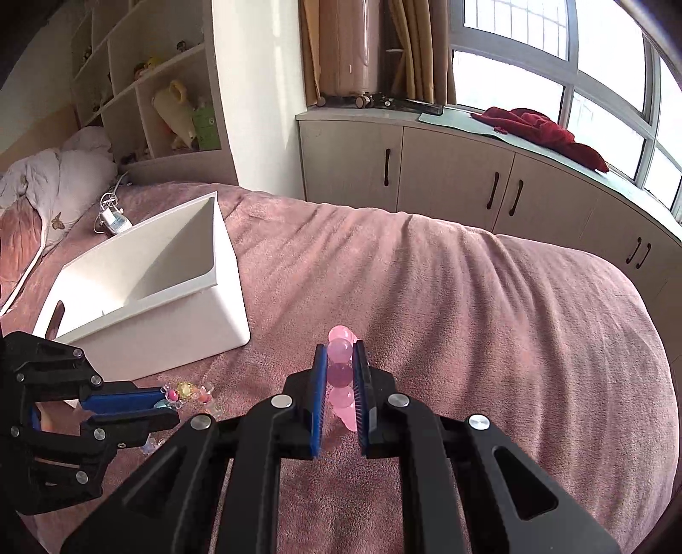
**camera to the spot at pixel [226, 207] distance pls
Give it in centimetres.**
Roughly 44.5 centimetres from the viewpoint.

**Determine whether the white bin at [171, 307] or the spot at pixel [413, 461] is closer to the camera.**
The closer one is the spot at pixel [413, 461].

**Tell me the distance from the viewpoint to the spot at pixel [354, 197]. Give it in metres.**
It's roughly 0.906 metres from the lens.

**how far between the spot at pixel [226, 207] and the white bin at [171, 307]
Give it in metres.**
Estimated: 0.324 metres.

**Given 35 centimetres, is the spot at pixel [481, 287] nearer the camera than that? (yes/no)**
Yes.

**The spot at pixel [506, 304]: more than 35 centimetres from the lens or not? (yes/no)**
No.

